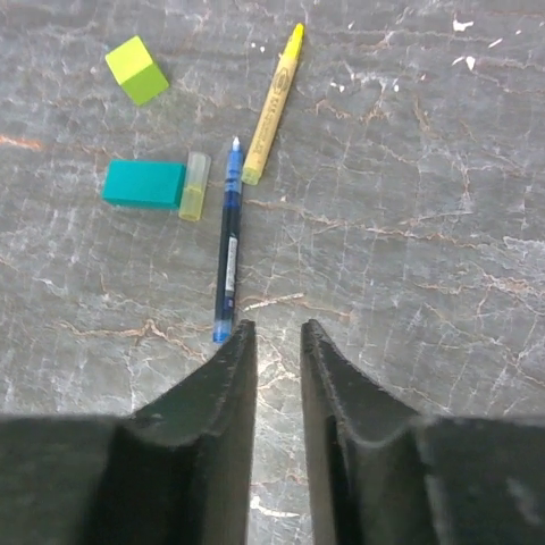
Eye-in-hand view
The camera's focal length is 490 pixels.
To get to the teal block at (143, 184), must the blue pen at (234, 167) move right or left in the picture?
left
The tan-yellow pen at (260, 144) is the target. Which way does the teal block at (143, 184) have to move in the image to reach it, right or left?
right
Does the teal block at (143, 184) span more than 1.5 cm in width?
yep
